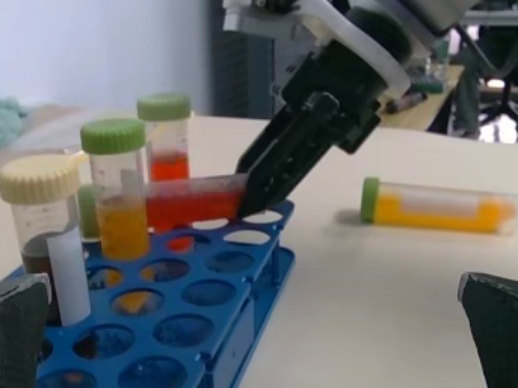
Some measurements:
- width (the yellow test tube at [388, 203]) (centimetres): 3.1
